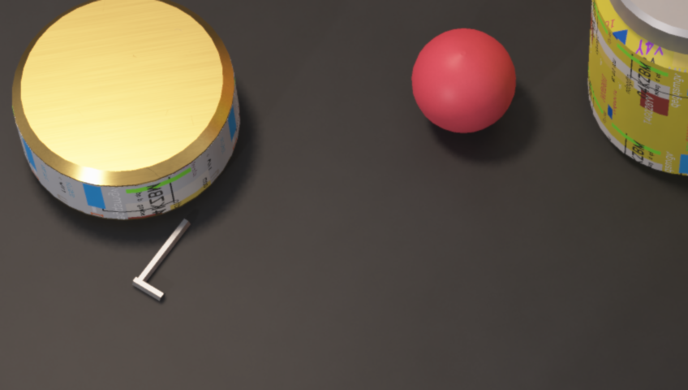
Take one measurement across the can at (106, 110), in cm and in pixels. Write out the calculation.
Actual size ~ 8.6 cm
Edge pixels: (13, 110), (238, 110)
Apparent size = 238 - 13 = 225 px
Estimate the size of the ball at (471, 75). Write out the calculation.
Actual size ~ 3.9 cm
Edge pixels: (417, 103), (509, 57)
Apparent size = sqrt((509 - 417)**2 + (103 - 57)**2) = 103 px
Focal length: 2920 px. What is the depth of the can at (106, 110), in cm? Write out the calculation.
Depth = focal length * actual size / apparent size = 2920 * 8.6 / 225 = 111.6 cm
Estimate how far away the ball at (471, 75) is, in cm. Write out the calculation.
Depth = focal length * actual size / apparent size = 2920 * 3.9 / 103 = 110.6 cm
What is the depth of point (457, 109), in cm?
110.0
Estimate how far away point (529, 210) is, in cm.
111.1
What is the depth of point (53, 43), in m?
1.115
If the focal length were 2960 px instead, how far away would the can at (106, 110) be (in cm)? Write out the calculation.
Depth = focal length * actual size / apparent size = 2960 * 8.6 / 225 = 113.1 cm
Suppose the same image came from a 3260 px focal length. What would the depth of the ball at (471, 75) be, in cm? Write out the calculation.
Depth = focal length * actual size / apparent size = 3260 * 3.9 / 103 = 123.4 cm
